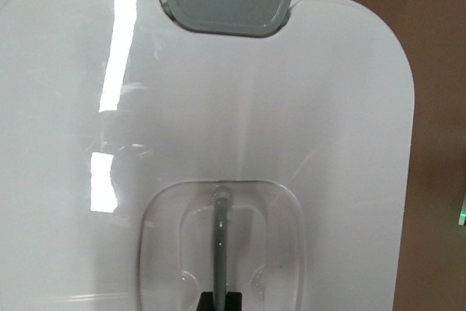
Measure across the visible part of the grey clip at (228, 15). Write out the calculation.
True size: about 7.5 cm
Edge pixels: (167, 15), (287, 15)
Apparent size = 287 - 167 = 120 px
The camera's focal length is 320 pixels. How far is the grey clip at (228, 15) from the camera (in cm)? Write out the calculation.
Depth = focal length * true size / apparent size = 320 * 7.5 / 120 = 20.0 cm
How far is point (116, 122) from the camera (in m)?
0.197
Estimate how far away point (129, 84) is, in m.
0.195
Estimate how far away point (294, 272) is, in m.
0.236
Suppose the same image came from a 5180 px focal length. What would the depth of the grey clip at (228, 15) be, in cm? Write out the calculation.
Depth = focal length * true size / apparent size = 5180 * 7.5 / 120 = 323.8 cm
